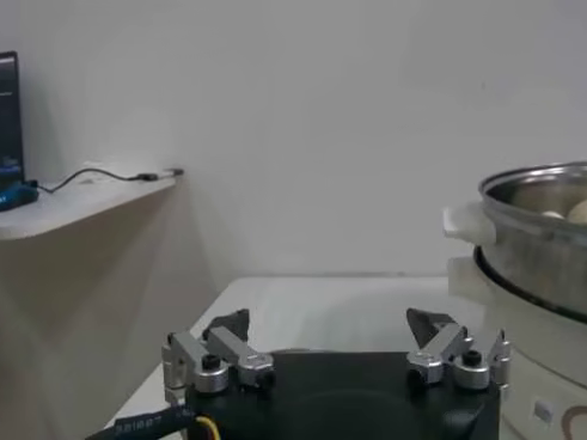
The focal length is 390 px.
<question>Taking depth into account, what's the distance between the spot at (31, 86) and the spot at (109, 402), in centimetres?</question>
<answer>My estimate is 77.0 cm.</answer>
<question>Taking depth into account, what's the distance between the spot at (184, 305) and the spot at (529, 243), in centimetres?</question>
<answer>My estimate is 73.3 cm.</answer>
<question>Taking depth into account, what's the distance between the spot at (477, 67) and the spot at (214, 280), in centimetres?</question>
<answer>My estimate is 62.5 cm.</answer>
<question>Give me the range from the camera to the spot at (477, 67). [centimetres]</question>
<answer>About 59.7 cm.</answer>
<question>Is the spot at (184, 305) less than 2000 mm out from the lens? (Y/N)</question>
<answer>Y.</answer>
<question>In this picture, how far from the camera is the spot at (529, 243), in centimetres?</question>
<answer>About 29.2 cm from the camera.</answer>
